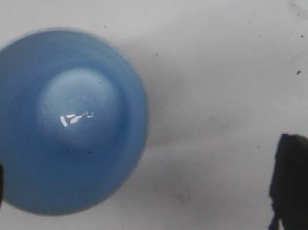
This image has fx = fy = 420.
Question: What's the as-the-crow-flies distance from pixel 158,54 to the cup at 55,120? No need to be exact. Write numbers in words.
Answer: seventy-two millimetres

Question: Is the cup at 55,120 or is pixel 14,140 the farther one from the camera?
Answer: the cup at 55,120

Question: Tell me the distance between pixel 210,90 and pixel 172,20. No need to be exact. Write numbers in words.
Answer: forty-eight millimetres

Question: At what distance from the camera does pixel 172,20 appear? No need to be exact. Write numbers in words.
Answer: two hundred fifty-five millimetres

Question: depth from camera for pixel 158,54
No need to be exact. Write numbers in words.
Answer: two hundred fifty-five millimetres

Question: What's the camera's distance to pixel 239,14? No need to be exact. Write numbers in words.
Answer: two hundred fifty-six millimetres

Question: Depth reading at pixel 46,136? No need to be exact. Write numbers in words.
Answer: two hundred thirty-nine millimetres

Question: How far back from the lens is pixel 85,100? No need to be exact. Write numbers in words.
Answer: two hundred forty-nine millimetres

